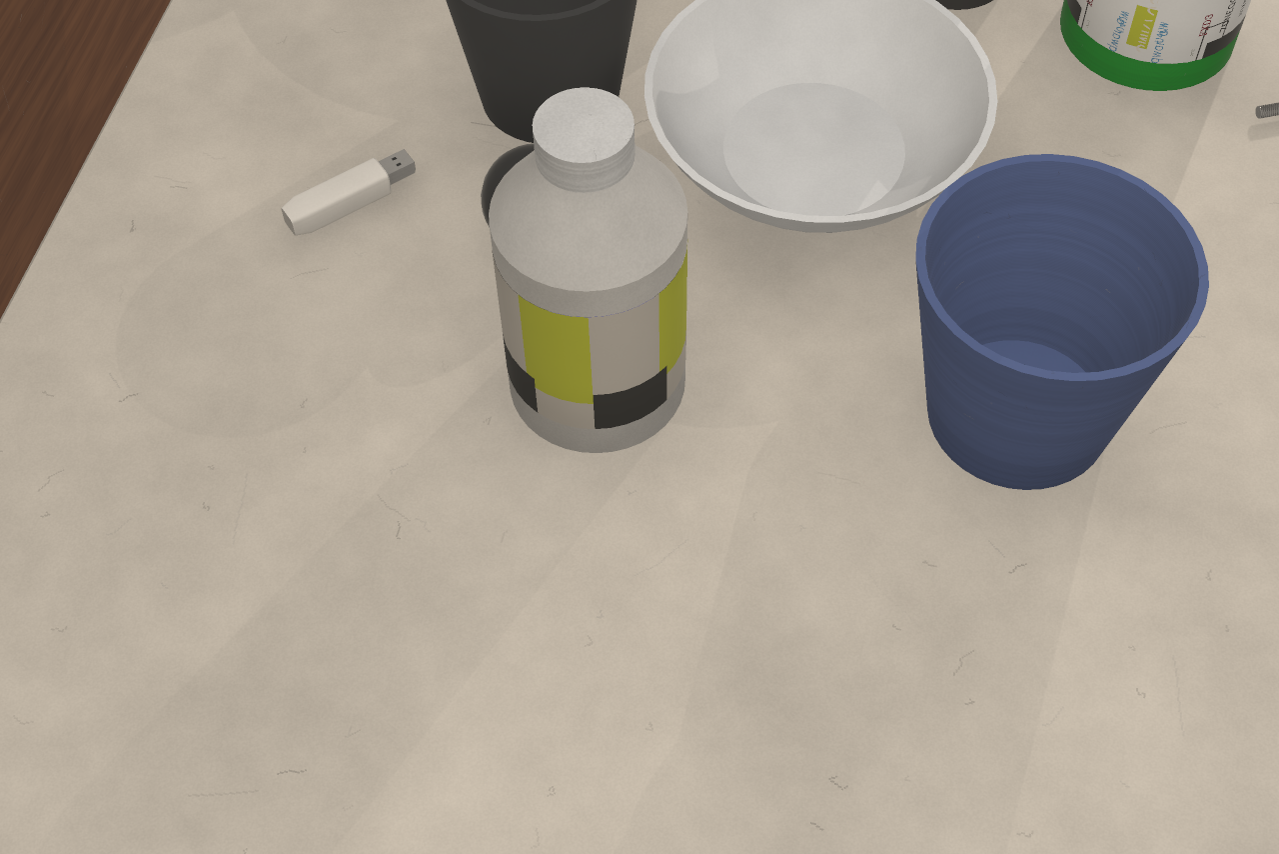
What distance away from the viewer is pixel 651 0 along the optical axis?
745mm

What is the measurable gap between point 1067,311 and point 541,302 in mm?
191

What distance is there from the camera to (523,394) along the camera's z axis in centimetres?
61.3

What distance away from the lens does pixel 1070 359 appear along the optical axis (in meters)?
0.636

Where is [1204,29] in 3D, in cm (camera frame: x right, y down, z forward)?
(21.5, -15.1, 68.7)

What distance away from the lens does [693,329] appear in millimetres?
651

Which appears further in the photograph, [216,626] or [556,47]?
[556,47]

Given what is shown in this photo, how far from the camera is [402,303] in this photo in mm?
659

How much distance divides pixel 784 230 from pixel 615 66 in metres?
0.089

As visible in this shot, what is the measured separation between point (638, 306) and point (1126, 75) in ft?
0.864

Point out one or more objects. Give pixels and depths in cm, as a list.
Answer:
- cup [1050,305]: 62.7 cm
- bottle [592,278]: 54.6 cm

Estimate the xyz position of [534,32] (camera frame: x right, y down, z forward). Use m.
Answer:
(-0.037, -0.139, 0.638)

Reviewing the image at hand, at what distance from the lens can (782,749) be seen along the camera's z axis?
1.839 feet

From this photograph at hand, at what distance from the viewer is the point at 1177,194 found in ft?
2.242

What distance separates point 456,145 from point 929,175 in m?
0.182

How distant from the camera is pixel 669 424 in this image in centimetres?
62.8

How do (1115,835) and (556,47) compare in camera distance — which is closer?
(1115,835)

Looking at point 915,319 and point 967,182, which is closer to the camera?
point 967,182
